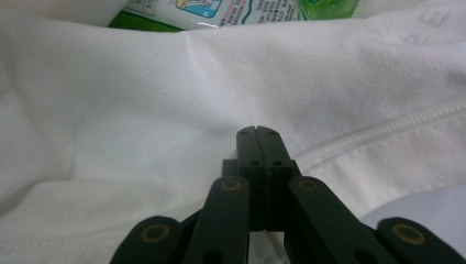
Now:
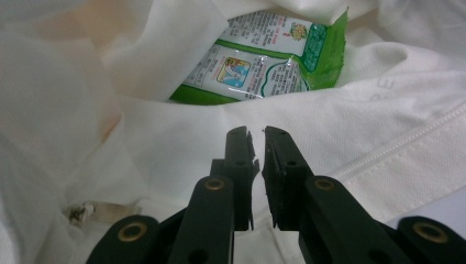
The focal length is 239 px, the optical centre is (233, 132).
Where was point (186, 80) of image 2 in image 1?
[129, 5]
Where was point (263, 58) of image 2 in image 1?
out of view
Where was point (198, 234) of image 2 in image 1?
on the gripper
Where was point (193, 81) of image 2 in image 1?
[141, 7]
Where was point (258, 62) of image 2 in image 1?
out of view
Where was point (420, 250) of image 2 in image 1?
on the gripper
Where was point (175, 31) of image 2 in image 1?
out of view
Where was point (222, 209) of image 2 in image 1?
on the gripper
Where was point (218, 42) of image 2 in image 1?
out of view
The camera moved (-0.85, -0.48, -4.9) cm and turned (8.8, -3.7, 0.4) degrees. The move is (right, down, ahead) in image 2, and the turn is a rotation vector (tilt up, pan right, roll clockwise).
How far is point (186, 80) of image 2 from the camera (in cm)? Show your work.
In image 1: (129, 5)
Lens distortion: small
With the camera's turn undone = (129, 5) rotated by (-8.8, 3.7, -0.4) degrees = (152, 52)
Shift in x = 152 - 186 = -34 px
Pixels from centre = 152 - 233 = -81 px
Depth = (focal length * move right - pixels from centre * move ahead) / shift = (239 * (-0.85) - (-81) * (-4.9)) / (-34) = (-203.15 - 396.9) / (-34) = -600.05 / (-34) = 17.6 cm
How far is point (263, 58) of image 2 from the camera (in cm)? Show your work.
In image 1: out of view, so can't triangulate
Depth by eye: about 18.6 cm
